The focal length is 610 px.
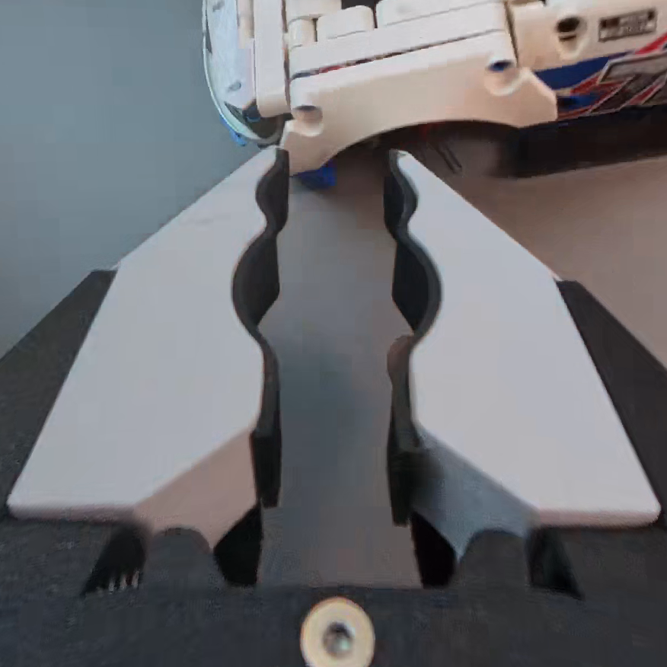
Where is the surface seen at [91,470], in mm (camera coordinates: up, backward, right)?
(-14, -71, -26)

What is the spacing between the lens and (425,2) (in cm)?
13.5

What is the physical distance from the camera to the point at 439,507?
79mm

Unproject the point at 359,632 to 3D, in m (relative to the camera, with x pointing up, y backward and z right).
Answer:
(-0.024, -0.058, 0.002)

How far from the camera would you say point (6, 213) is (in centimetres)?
21.9

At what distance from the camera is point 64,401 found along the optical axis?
0.077 metres

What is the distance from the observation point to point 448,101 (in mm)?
140

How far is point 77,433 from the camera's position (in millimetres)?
74

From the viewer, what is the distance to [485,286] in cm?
9.2

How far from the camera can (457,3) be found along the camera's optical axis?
0.133 metres

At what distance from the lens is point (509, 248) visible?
99 mm
